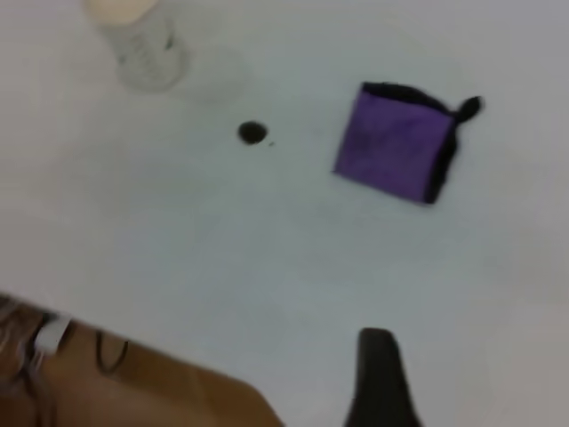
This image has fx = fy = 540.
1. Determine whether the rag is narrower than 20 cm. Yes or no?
Yes
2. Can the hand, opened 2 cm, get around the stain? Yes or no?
No
